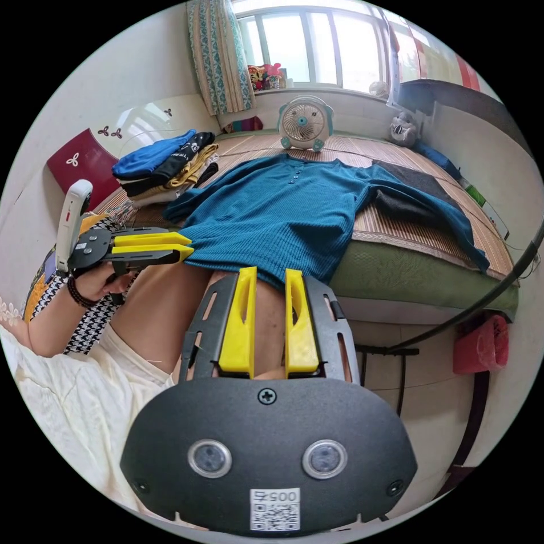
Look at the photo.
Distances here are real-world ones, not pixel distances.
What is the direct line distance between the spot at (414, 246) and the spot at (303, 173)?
Just about 40.3 cm.
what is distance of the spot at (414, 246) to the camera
It's about 26.3 cm away.
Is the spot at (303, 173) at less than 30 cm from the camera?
no
